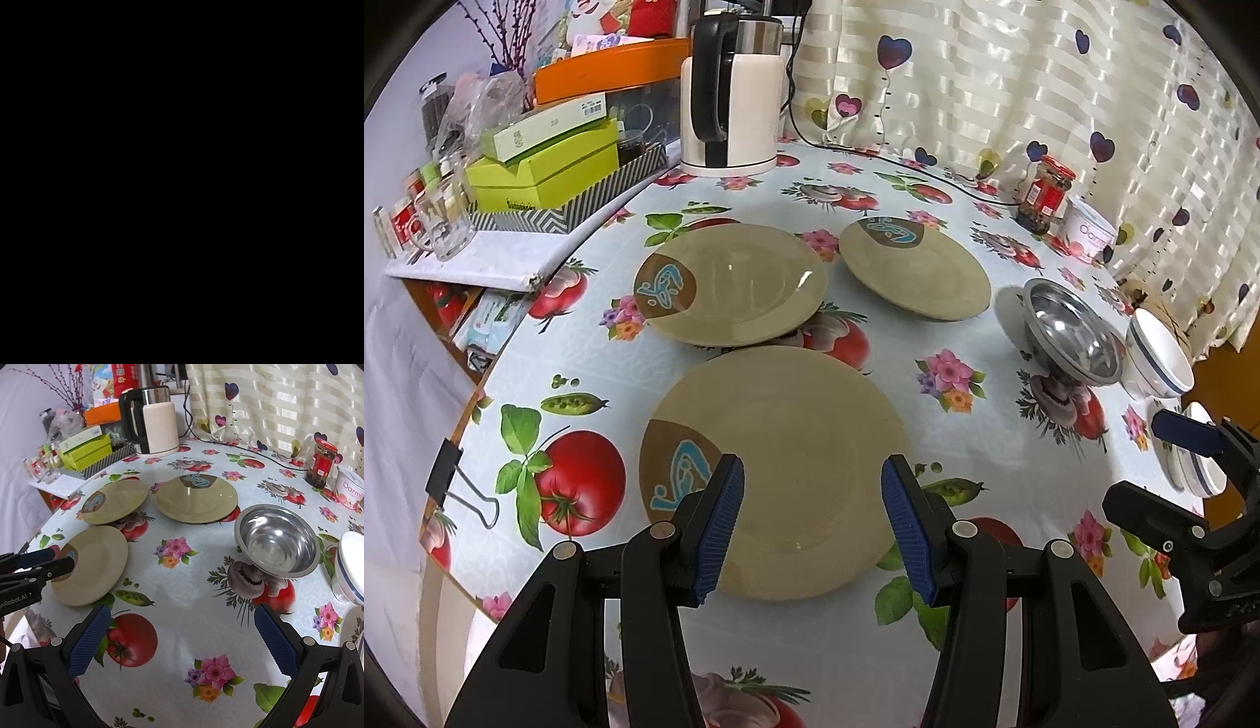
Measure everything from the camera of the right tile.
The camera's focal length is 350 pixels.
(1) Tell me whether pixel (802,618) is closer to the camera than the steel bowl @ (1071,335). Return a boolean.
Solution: True
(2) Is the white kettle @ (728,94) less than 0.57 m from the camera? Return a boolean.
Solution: True
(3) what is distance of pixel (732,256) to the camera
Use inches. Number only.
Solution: 10.8
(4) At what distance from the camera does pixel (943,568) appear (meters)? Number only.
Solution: 0.068
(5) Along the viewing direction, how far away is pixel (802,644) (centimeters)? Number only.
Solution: 13.0
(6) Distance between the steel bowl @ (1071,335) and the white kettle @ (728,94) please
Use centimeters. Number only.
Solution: 46.9
